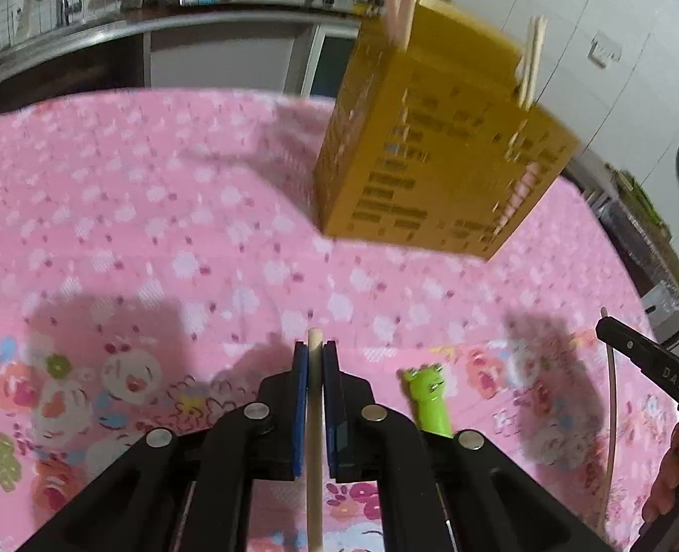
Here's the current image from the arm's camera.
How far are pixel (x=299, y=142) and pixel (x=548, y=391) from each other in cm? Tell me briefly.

29.3 cm

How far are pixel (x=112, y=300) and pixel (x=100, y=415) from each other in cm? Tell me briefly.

6.2 cm

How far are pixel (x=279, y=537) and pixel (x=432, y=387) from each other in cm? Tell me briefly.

10.7 cm

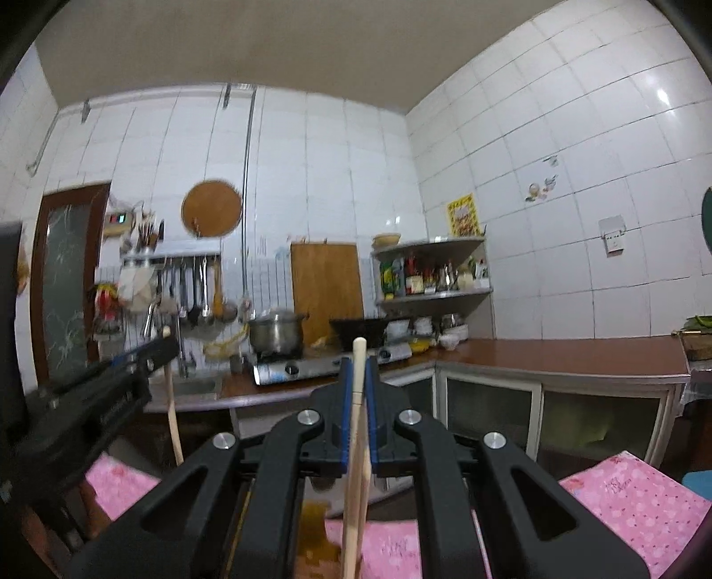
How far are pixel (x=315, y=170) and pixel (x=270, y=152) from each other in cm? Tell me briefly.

33.4 cm

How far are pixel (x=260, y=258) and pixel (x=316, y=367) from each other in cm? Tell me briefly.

75.9 cm

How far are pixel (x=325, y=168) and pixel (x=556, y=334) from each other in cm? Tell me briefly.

175.5 cm

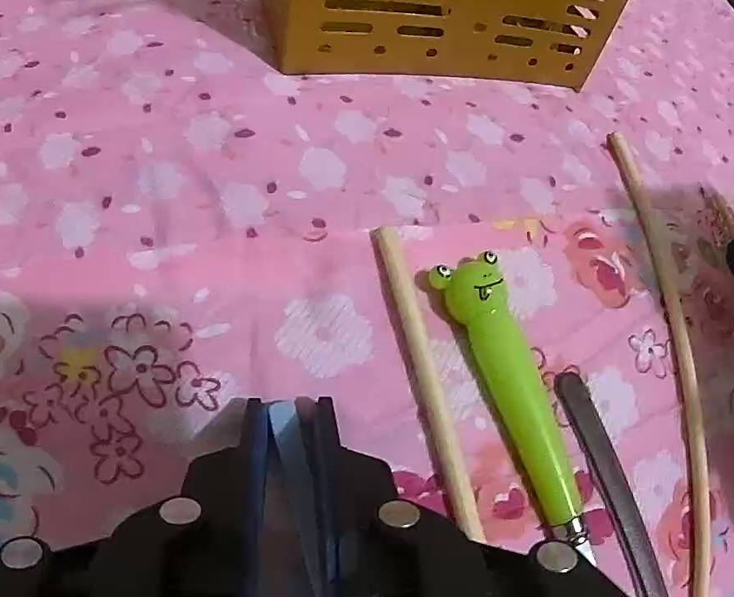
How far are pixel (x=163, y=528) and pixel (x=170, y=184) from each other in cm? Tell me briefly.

11.4 cm

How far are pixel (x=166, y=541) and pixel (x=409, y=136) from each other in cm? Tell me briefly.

15.6 cm

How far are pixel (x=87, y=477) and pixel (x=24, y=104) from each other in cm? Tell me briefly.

14.1 cm

